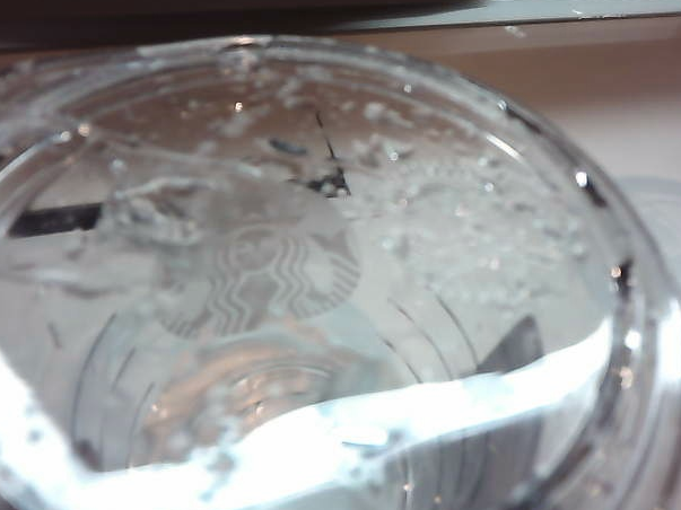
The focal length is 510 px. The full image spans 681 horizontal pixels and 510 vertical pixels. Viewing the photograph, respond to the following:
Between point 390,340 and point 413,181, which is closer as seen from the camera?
point 390,340

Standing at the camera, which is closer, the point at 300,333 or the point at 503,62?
the point at 300,333

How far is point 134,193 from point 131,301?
5.9cm

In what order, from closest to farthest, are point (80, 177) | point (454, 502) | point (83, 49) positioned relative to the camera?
point (454, 502)
point (80, 177)
point (83, 49)

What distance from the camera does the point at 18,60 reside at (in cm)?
27.6

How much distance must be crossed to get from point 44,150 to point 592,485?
261mm

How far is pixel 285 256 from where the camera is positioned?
214 mm

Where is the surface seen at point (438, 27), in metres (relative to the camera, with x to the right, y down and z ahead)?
(0.065, -0.150, 0.341)

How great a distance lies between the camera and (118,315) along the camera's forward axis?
190 mm

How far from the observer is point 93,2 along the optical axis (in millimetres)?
261

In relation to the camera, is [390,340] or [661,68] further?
[661,68]

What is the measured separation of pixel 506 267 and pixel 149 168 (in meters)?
0.170

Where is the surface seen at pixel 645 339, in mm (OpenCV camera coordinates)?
(121, 33, 204)

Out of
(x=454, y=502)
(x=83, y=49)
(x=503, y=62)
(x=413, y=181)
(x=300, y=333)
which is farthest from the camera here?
(x=503, y=62)

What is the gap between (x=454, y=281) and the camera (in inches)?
8.58

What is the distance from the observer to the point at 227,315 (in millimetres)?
192

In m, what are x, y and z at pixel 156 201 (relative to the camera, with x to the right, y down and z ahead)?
(-0.081, -0.024, 0.227)

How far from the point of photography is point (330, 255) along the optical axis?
22.0cm

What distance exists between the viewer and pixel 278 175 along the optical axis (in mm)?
251

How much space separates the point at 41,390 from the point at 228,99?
18.1cm

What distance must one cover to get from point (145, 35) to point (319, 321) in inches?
8.35

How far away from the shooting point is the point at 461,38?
0.333 meters

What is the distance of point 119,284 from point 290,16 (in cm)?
19.4
